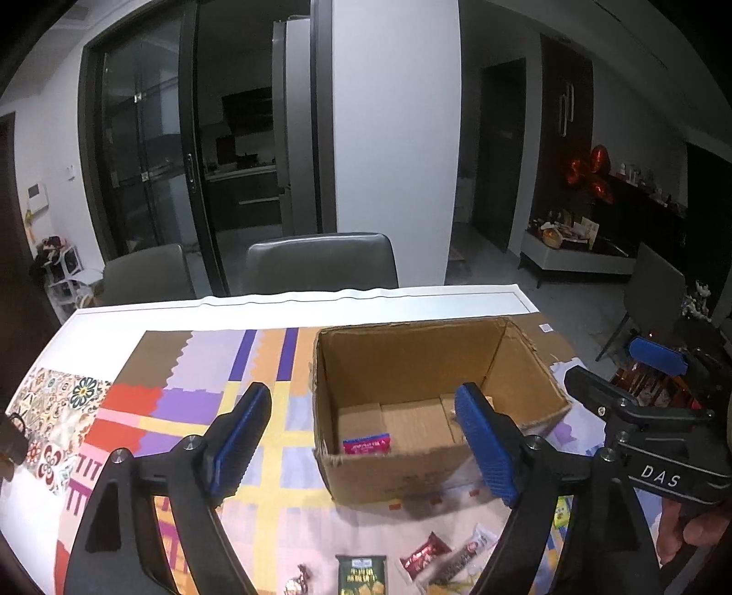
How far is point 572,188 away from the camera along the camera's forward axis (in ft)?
6.171

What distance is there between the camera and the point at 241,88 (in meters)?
2.254

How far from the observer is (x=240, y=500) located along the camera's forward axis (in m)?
0.266

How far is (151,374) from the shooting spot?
0.428 m

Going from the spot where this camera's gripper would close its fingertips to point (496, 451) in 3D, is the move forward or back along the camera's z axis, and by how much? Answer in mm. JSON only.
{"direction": "back", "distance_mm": 53}

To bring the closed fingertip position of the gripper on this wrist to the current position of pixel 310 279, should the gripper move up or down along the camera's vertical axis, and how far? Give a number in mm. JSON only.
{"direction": "up", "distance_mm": 111}

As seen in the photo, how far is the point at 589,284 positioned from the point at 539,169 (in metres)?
1.294

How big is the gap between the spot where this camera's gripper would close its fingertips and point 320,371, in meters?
0.163

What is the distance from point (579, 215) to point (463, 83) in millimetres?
2118

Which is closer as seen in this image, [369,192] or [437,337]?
[437,337]

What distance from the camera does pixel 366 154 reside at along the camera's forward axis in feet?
3.743

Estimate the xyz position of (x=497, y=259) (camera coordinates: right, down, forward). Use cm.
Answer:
(134.2, -51.7, 254.6)

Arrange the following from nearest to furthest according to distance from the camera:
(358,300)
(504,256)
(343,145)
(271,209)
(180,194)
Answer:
(358,300)
(343,145)
(180,194)
(504,256)
(271,209)

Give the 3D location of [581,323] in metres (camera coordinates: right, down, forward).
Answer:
(1.694, 0.098, 1.700)

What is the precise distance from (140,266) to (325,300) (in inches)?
24.53

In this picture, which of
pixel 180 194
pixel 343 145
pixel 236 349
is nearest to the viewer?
pixel 236 349

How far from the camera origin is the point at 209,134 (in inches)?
104.84

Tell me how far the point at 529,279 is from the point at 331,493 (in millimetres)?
2558

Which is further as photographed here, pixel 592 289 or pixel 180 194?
pixel 592 289

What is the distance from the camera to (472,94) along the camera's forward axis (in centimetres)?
249.2

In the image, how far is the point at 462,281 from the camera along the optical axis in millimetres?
1728

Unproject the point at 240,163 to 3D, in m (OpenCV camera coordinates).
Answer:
(-1.534, -1.863, 2.954)

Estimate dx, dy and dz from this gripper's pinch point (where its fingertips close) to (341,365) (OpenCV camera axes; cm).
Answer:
(-2.5, 3.0, 20.0)

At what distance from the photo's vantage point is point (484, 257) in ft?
8.439

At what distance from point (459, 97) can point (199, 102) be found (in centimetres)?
312.5

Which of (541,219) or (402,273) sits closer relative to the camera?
(402,273)

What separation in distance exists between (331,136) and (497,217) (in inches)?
93.07
